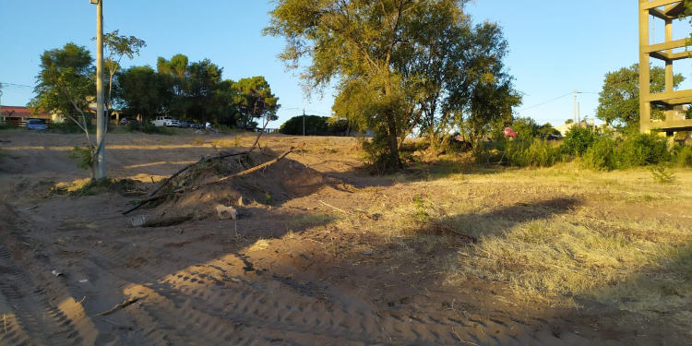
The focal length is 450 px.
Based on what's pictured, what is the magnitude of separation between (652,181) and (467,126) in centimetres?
832

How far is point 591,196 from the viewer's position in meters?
10.6

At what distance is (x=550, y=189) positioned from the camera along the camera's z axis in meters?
11.7

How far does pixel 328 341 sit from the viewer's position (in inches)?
134

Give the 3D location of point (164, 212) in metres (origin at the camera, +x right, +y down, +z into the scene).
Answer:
(-3.55, 0.78, 8.83)

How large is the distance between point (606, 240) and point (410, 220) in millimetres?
2841

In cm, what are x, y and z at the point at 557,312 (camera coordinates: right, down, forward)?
(183, 120, 389)

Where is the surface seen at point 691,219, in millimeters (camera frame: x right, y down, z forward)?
(6209, 829, 8094)

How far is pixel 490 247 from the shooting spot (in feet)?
19.3

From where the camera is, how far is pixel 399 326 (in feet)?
12.0

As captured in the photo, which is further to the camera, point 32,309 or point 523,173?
point 523,173

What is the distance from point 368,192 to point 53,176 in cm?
1188

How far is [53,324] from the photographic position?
3.84 m

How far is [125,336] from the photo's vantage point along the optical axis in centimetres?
356

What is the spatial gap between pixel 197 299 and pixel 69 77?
11.8 metres

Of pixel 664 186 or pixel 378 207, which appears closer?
pixel 378 207

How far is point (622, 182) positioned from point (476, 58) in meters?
7.84

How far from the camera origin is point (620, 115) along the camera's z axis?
41.5 m

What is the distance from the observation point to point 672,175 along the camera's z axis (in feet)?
50.8

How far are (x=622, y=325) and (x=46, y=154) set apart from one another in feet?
74.0

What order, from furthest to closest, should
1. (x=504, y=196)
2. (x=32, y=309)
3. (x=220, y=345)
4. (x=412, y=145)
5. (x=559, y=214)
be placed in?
(x=412, y=145) → (x=504, y=196) → (x=559, y=214) → (x=32, y=309) → (x=220, y=345)

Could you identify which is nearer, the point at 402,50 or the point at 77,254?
the point at 77,254

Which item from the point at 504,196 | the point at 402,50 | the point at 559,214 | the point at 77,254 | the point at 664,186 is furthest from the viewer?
the point at 402,50
